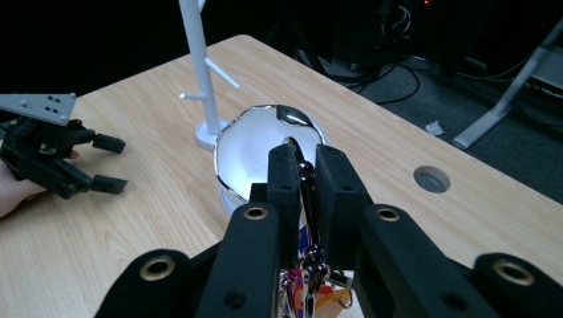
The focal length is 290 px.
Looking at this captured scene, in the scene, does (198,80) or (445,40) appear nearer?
(198,80)

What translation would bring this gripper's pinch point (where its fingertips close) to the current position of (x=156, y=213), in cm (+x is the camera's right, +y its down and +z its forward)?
(-17.0, 6.5, 26.0)

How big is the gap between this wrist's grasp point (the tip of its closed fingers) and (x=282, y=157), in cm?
1.5

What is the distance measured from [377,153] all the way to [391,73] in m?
1.485

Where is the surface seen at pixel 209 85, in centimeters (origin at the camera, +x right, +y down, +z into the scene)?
(-9.7, -9.9, 38.8)

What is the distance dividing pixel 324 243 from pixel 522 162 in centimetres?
161.7

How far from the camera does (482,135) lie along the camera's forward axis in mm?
1394

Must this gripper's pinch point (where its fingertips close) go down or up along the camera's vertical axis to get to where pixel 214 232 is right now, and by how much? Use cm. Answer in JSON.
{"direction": "down", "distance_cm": 8.4}

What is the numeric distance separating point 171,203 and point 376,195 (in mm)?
273

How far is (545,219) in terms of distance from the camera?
0.361 metres

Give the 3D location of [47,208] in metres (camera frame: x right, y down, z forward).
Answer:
(-0.310, 0.066, 0.380)

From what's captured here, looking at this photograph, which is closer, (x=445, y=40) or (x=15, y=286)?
(x=15, y=286)

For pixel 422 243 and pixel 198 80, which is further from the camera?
pixel 198 80

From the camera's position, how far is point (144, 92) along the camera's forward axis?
551 mm

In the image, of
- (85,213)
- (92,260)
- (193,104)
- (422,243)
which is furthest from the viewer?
(193,104)

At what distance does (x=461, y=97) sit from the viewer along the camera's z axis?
158.3cm

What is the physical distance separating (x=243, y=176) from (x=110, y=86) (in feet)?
1.281

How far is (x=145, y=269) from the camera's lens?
57mm

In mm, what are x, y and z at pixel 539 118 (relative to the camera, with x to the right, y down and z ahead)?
(1325, -206, 1467)

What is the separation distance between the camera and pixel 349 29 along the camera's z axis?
152.0 centimetres

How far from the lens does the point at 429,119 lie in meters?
1.465

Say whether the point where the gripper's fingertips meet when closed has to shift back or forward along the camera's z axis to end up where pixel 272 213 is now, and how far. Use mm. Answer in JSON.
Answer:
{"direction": "back", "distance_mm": 40}

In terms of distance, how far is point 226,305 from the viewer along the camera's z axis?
0.047 m

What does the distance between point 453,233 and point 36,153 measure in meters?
0.496

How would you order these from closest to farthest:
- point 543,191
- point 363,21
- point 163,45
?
1. point 163,45
2. point 543,191
3. point 363,21

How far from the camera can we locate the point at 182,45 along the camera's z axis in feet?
3.797

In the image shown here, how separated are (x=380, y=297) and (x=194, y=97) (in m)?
0.359
